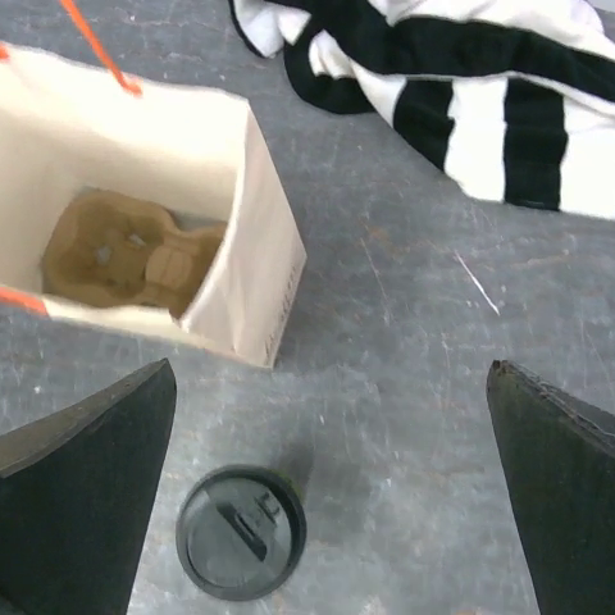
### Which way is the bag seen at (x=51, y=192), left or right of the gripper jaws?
Left

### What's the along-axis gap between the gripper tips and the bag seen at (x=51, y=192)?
0.277 m

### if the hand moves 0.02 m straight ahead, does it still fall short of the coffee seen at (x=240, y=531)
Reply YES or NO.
YES

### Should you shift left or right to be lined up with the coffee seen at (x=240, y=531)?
Left

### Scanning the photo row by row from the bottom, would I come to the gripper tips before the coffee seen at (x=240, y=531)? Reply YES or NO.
NO

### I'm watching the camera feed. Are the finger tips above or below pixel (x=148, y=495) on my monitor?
Above

